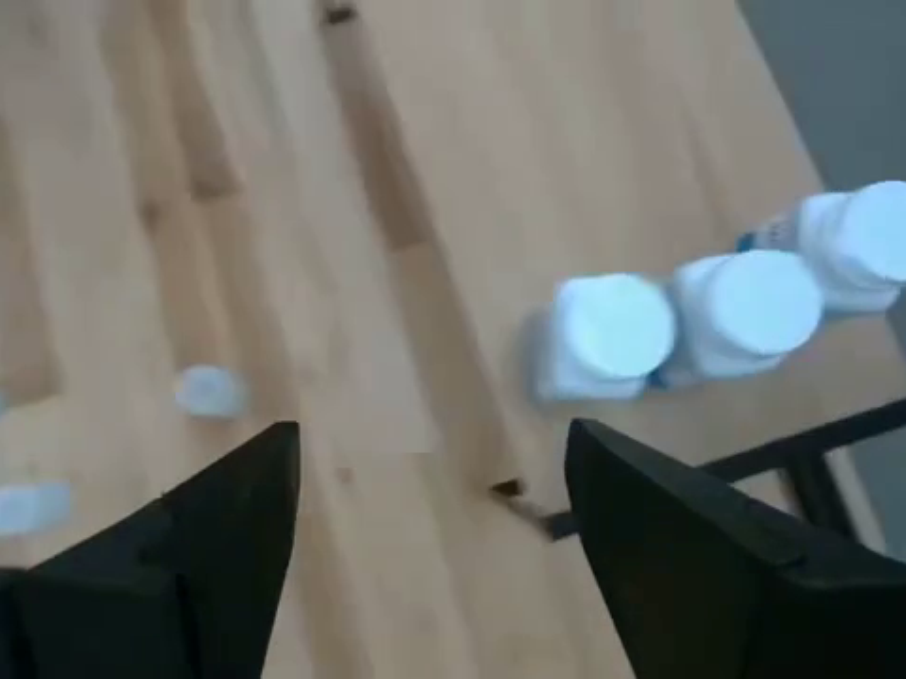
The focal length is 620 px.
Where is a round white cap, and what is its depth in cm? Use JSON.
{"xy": [893, 232], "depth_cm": 22.6}
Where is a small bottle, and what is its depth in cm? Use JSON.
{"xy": [604, 331], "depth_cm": 22.3}
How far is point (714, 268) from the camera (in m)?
0.234
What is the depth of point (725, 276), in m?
0.228
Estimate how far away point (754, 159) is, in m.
0.321
